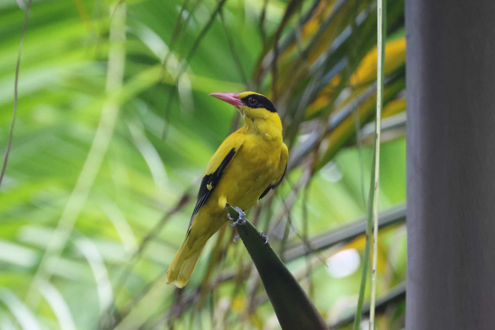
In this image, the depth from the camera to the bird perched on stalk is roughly 34.5 inches.
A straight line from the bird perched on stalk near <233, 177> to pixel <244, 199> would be 1.3 inches long.
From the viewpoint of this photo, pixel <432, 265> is 22.1 inches away.
